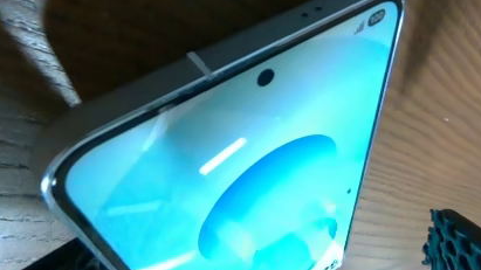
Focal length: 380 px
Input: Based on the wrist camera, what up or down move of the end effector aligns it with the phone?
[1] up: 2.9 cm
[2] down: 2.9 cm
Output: 1
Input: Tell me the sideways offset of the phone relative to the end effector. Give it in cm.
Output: Left: 1.4 cm.
